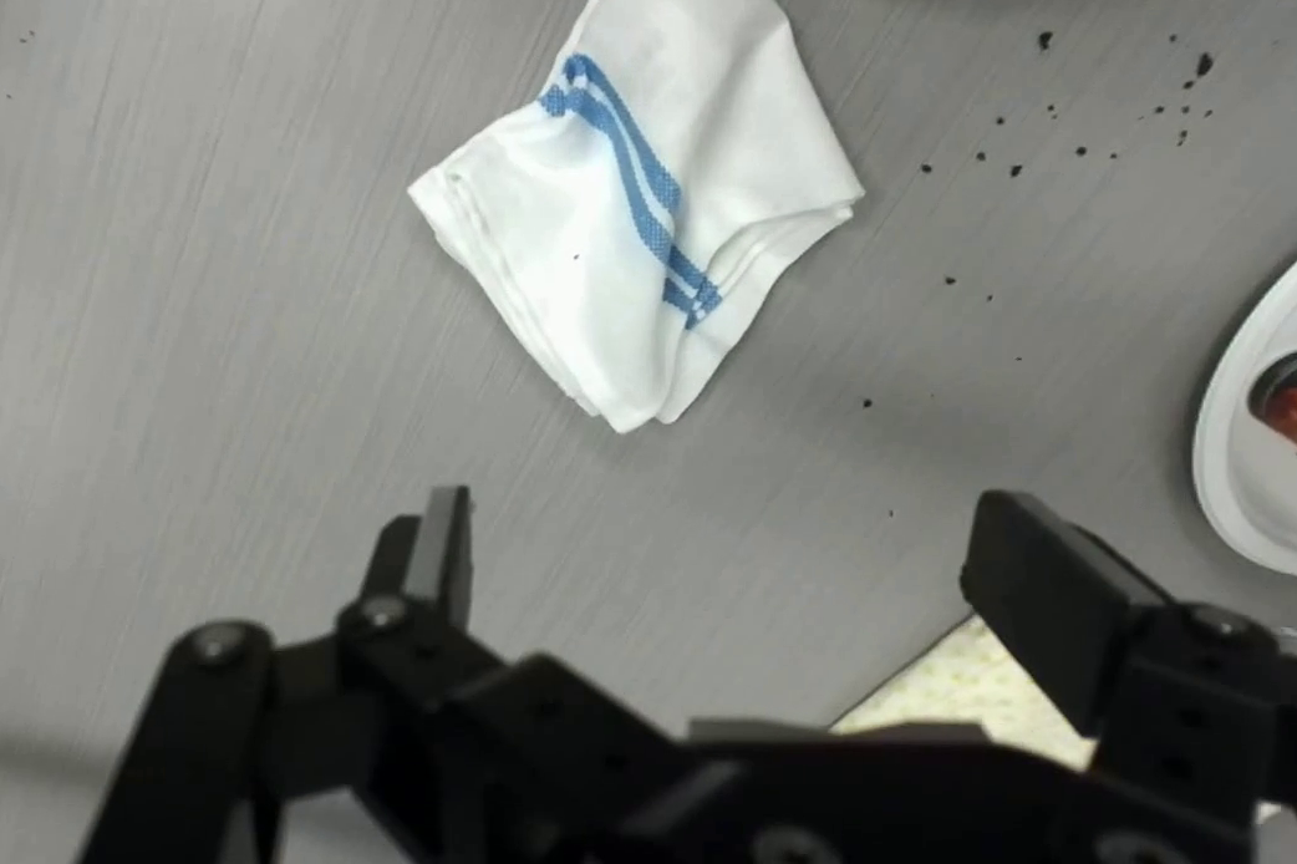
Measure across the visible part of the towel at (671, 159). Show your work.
Real span ~ 17.1 cm
Endpoints: (514, 334), (790, 28)
Span in pixels = sqrt((790 - 514)**2 + (334 - 28)**2) = 412 px
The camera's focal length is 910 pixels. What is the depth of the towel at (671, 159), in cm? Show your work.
Depth = focal length * real span / span in pixels = 910 * 17.1 / 412 = 37.8 cm
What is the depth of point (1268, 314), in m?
0.418
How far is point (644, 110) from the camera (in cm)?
37.4
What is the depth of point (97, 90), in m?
0.362
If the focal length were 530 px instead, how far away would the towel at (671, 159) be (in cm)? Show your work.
Depth = focal length * real span / span in pixels = 530 * 17.1 / 412 = 22.0 cm
